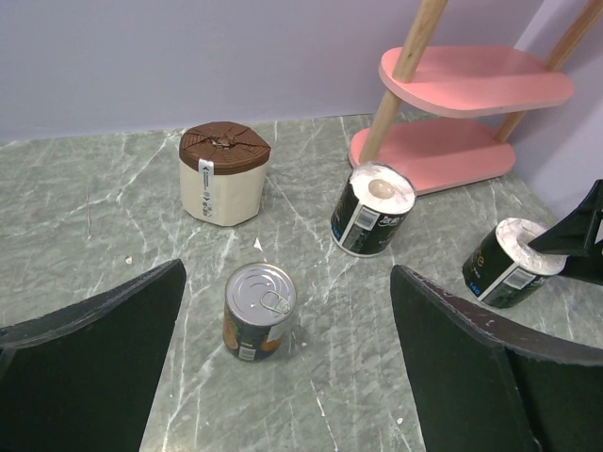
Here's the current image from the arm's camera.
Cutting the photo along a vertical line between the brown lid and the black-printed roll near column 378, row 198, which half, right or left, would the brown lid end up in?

left

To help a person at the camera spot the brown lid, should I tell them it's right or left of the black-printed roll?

left

